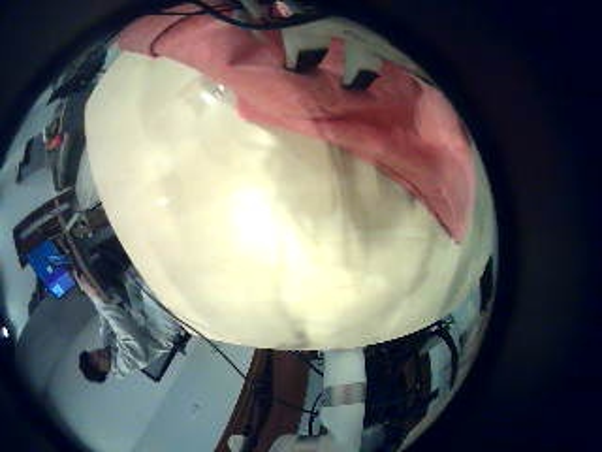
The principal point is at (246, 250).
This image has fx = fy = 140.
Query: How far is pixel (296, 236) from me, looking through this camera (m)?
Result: Approx. 0.134 metres
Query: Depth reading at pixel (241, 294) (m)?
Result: Approx. 0.203 metres
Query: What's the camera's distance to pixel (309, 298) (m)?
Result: Approx. 0.168 metres
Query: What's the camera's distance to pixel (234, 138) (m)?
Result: Approx. 0.103 metres
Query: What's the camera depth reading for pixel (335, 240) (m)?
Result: Approx. 0.122 metres
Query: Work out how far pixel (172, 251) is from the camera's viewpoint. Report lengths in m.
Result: Approx. 0.204 metres
